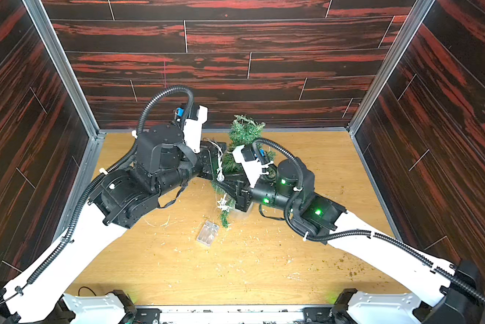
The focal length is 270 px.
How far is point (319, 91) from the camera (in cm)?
108.5
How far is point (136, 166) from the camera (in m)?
0.441
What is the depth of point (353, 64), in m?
1.009
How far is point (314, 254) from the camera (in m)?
0.875
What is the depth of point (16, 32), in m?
0.775
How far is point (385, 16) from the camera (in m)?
0.870
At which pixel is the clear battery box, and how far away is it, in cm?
(208, 232), 91.2 cm
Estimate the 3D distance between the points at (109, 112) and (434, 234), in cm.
125.7
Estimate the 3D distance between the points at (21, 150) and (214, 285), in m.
0.702
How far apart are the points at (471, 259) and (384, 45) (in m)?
0.698
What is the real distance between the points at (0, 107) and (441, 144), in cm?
122.6
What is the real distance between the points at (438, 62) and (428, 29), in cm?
12.6
